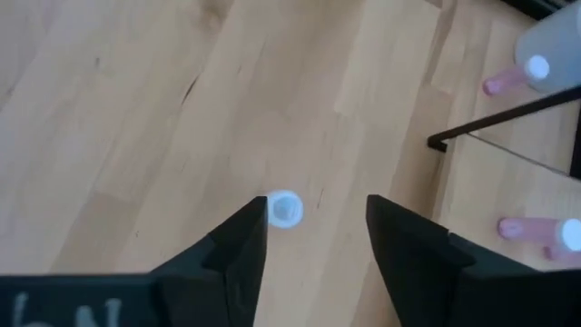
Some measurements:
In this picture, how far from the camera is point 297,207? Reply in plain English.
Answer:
The camera sees point 297,207 at a depth of 245 millimetres.
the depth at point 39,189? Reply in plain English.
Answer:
The camera is separated from point 39,189 by 259 millimetres.
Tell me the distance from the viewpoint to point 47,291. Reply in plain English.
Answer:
Point 47,291 sits 34 millimetres from the camera.
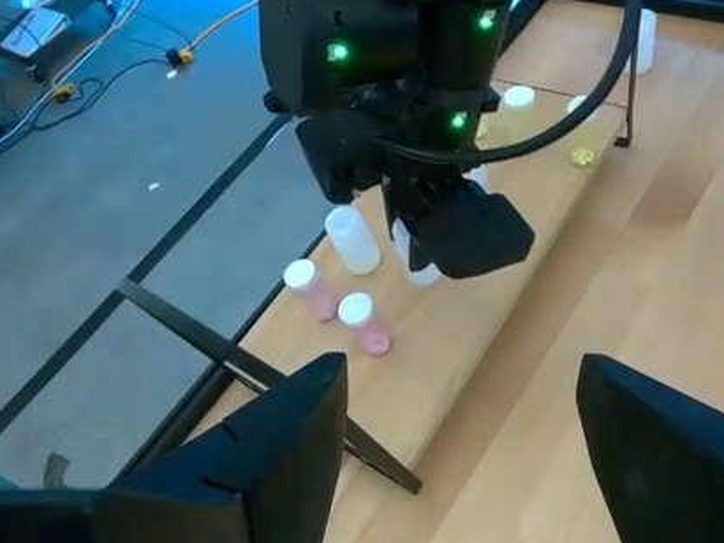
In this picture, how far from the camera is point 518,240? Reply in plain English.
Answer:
The camera sees point 518,240 at a depth of 332 millimetres.
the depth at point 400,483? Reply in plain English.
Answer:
The camera is separated from point 400,483 by 429 millimetres.
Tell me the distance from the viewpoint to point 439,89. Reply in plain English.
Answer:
Point 439,89 sits 319 millimetres from the camera.
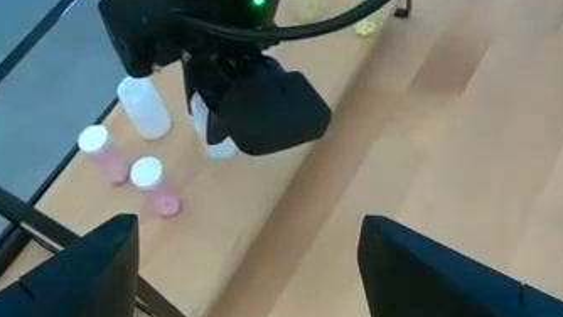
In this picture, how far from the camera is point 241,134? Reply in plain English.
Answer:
The camera sees point 241,134 at a depth of 318 millimetres.
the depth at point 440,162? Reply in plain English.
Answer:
The camera is separated from point 440,162 by 515 millimetres.
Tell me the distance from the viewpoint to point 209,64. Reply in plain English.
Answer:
Point 209,64 sits 345 millimetres from the camera.
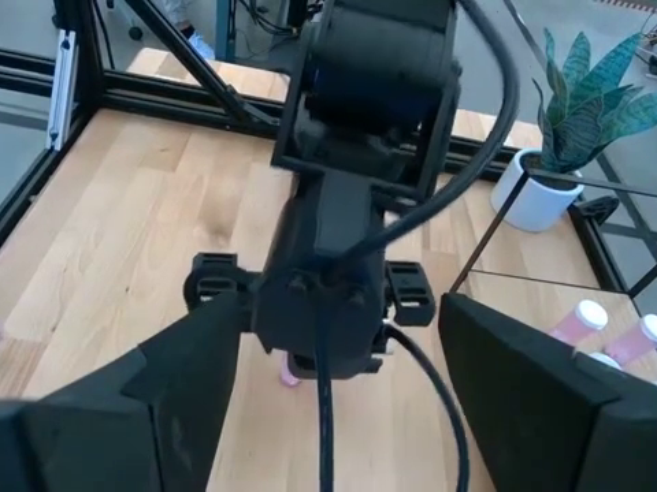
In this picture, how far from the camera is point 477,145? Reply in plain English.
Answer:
The camera sees point 477,145 at a depth of 722 millimetres.
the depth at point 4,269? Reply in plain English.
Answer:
The camera is separated from point 4,269 by 438 millimetres.
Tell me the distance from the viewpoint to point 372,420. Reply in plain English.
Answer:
Point 372,420 sits 420 millimetres from the camera.
